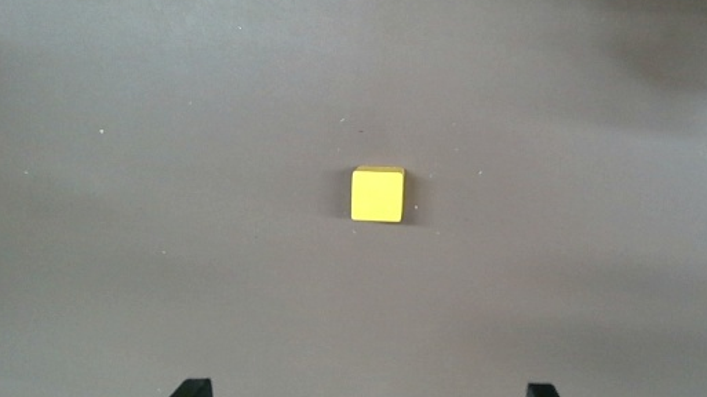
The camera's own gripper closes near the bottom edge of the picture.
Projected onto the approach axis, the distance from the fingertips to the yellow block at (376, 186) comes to 0.366 metres.
